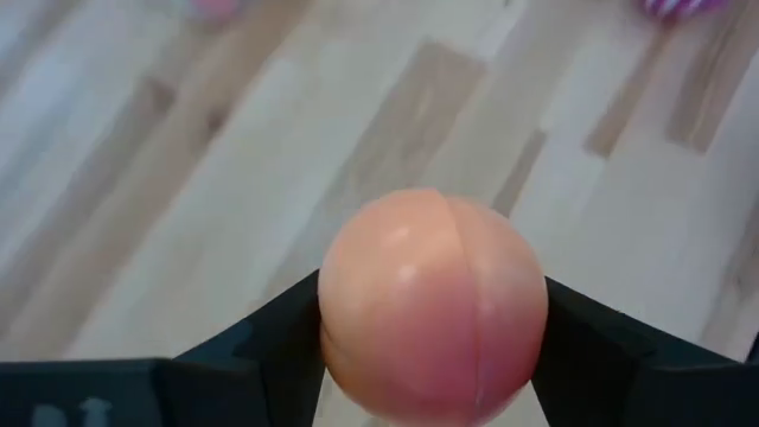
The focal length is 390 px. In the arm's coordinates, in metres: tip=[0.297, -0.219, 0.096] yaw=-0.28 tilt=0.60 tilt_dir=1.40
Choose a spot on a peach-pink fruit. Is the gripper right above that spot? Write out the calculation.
Peach-pink fruit: at (433, 301)
Where the gripper would land: (418, 285)
Error right in the picture ≈ 0.003 m
Error up in the picture ≈ -0.005 m
Picture right, in the arm's axes = (cos(yaw), sin(yaw)) = (cos(-0.28), sin(-0.28)) = (0.961, -0.276)
Picture up, in the arm's axes = (-sin(yaw), cos(yaw)) = (0.276, 0.961)
Move = error right × picture right + error up × picture up = 0.003 × (0.961, -0.276) + (-0.005) × (0.276, 0.961) = (0.002, -0.006) m
New position = tip + move = (0.297, -0.219) + (0.002, -0.006) = (0.299, -0.225) m
Distance to move = √(0.002² + (-0.006)²) = 0.006 m
Lined up (within 0.02 m)? 0.006 < 0.02, so yes
